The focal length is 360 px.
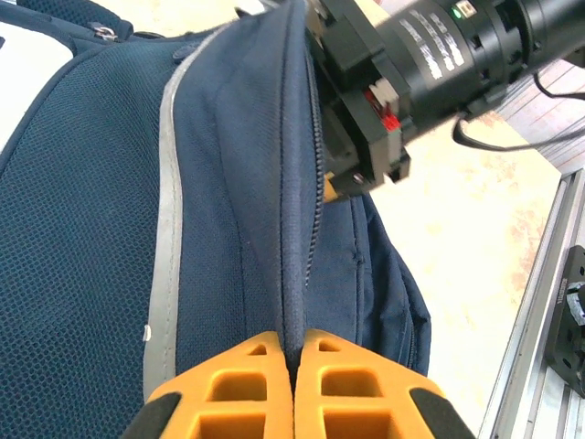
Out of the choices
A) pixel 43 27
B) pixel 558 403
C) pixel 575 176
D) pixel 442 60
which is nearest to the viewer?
pixel 442 60

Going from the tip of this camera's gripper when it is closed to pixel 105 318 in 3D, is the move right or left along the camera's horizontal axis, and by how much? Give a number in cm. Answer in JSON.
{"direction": "left", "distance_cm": 8.0}

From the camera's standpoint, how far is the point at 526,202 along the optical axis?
1.577 feet

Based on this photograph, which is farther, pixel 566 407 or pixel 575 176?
pixel 575 176

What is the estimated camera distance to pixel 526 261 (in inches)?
16.45

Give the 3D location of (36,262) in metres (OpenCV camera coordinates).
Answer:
(-0.108, 0.018, 0.152)

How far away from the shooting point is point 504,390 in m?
0.32

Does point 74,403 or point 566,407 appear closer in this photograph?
point 74,403

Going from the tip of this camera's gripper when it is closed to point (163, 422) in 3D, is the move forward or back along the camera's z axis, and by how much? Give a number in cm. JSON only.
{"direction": "back", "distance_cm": 3.7}

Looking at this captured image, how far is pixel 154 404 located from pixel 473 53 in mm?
155

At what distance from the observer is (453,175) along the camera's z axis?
44.4 cm

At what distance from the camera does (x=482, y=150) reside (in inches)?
19.60

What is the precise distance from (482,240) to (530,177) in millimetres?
196

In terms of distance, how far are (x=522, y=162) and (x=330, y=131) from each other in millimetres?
509

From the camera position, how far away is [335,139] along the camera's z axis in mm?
148

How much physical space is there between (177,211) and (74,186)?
0.06 m

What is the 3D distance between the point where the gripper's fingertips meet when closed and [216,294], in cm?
6.4

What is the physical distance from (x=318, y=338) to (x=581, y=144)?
0.70 meters

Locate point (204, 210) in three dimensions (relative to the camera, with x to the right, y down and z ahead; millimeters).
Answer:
(-37, -4, 156)

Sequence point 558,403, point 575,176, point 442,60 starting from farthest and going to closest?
point 575,176 > point 558,403 > point 442,60

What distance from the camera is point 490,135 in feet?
1.74

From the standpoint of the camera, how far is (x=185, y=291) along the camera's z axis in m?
0.15

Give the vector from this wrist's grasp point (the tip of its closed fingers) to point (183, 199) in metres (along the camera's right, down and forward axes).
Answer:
(-0.048, -0.043, 0.062)

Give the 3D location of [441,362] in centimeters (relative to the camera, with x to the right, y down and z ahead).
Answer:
(13.0, 12.2, 30.4)

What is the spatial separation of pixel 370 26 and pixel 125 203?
0.13m

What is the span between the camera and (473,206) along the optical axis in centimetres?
42.8

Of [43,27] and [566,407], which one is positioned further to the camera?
[566,407]
